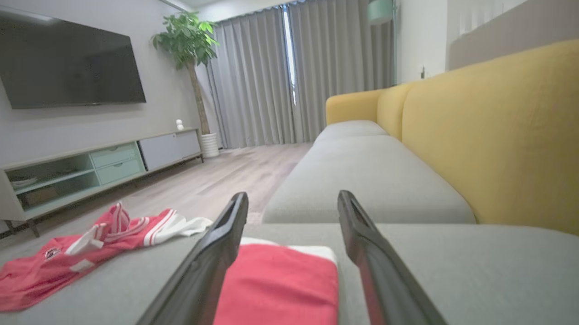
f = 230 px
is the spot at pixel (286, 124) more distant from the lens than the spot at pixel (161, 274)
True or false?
True.
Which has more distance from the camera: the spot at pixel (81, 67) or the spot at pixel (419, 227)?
The spot at pixel (81, 67).
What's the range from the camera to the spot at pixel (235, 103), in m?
3.94 metres.
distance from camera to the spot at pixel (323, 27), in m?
3.36 metres.
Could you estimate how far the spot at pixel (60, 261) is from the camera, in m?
0.34 metres.
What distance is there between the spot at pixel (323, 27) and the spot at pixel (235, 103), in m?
1.78 metres.
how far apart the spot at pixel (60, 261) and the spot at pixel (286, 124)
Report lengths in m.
3.58 metres.
